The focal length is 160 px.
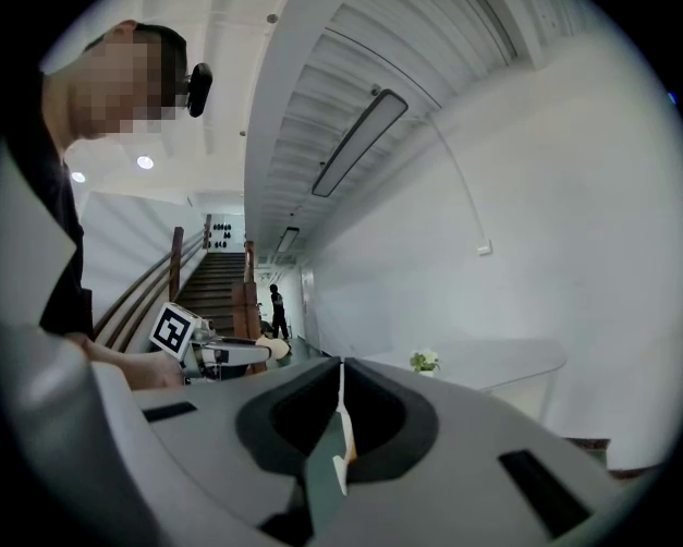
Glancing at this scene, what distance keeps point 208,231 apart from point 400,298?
5.680m

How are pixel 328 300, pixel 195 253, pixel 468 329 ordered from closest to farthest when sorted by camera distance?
pixel 468 329 → pixel 328 300 → pixel 195 253

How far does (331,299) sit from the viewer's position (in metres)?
2.756

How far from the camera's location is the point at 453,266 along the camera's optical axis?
105.6 cm

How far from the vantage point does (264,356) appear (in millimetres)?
244

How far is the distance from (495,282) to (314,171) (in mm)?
2047

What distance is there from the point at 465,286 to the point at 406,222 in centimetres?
75.3

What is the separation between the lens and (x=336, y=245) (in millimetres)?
2601

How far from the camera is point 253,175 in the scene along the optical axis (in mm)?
1384

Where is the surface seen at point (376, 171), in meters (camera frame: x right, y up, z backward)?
(0.402, 1.196, -1.722)

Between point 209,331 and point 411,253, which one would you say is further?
point 411,253

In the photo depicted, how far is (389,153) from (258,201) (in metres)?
1.618

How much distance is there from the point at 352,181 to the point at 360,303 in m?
1.611

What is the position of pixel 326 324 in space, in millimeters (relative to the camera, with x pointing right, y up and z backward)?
(-285, -940, -2949)

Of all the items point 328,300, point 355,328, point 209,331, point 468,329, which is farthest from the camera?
point 328,300

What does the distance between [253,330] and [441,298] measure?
1374 millimetres

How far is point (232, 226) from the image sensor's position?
5889mm

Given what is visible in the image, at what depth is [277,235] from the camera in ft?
11.285

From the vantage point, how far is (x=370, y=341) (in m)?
1.881

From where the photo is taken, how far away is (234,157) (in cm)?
401.4

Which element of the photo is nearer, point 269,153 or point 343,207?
point 269,153

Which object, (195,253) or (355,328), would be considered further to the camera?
(195,253)

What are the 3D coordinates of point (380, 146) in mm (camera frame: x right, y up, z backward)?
(402, 1334, -1447)
